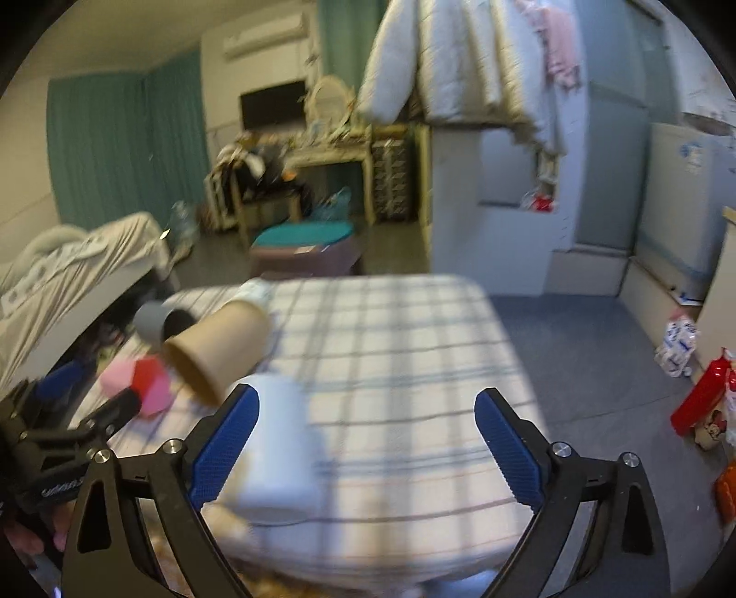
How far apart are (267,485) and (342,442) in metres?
0.099

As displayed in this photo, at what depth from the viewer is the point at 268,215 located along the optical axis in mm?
2363

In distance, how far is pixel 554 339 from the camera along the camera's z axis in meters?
1.005

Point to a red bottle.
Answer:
[704, 396]

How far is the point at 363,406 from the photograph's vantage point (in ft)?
0.831

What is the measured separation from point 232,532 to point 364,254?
5.802 ft

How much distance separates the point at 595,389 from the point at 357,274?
0.959m

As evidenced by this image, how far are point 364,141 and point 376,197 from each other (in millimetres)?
480

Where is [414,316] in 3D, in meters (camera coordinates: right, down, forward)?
(0.060, 0.010, 0.364)

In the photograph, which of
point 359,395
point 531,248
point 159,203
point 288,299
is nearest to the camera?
point 359,395

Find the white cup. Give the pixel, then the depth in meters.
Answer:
[280, 451], 0.153 meters

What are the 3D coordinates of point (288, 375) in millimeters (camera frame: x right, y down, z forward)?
(-86, 72, 294)

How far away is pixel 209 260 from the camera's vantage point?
2.009 m

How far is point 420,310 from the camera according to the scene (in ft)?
1.228

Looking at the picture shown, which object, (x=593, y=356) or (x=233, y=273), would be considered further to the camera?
(x=233, y=273)

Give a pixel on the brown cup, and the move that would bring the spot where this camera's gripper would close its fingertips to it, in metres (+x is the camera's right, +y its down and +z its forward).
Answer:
(216, 345), offset (-0.142, -0.002, 0.107)

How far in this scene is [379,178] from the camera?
2096 millimetres

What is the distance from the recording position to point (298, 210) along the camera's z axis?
5.615 ft

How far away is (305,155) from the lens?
2.058m

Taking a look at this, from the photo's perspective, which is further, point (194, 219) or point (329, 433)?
point (194, 219)
